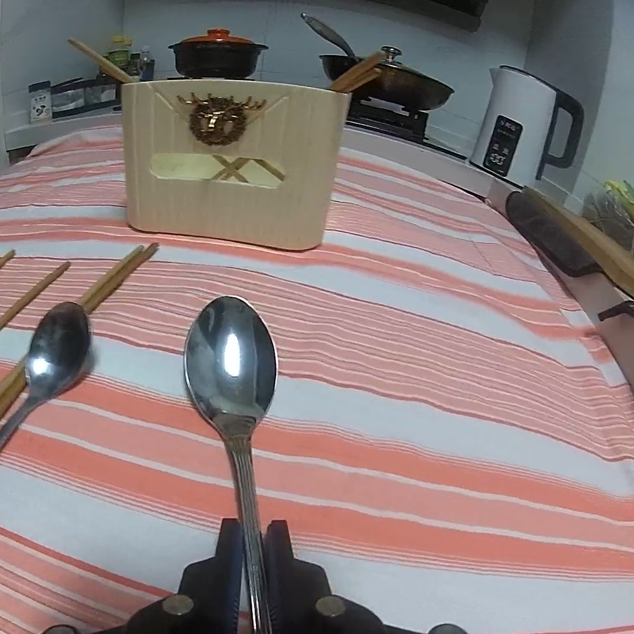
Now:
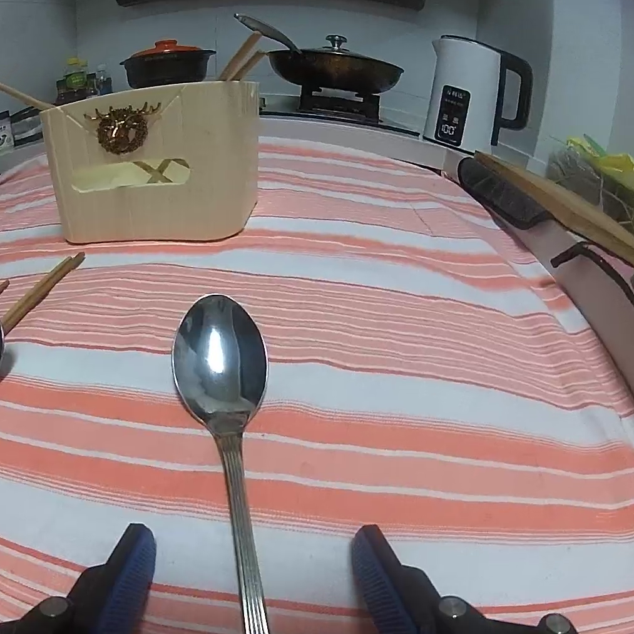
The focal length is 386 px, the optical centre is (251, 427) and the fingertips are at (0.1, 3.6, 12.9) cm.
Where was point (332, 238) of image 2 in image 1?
[408, 266]
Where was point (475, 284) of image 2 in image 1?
[535, 330]
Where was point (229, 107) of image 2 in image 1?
[334, 118]
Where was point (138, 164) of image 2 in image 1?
[217, 158]
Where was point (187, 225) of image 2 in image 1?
[269, 231]
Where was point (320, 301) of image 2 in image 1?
[410, 334]
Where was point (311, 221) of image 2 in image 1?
[385, 244]
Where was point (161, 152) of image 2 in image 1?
[255, 151]
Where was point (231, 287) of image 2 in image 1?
[325, 307]
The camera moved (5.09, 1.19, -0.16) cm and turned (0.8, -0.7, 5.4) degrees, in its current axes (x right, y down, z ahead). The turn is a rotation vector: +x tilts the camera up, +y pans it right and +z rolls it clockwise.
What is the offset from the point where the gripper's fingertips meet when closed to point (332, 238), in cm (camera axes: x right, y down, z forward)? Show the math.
In image 1: (408, 266)
Lens distortion: too large to triangulate
Depth ≈ 26.5 cm
Right of the camera ≈ 6.2 cm
Down from the camera ≈ -14.5 cm
From the fingertips = (right, down, depth) − fingertips = (6.2, -14.5, 26.5) − (0.1, 3.6, 12.9) = (6.1, -18.1, 13.6) cm
Would closing now pinch that exact spot? no
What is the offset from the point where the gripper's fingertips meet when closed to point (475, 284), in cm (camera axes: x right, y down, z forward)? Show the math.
In image 1: (535, 330)
Lens distortion: too large to triangulate
Depth ≈ 22.9 cm
Right of the camera ≈ 16.1 cm
Down from the camera ≈ -10.3 cm
From the fingertips = (right, down, depth) − fingertips = (16.1, -10.3, 22.9) − (0.1, 3.6, 12.9) = (16.0, -13.9, 10.0) cm
Would closing now pinch that exact spot? no
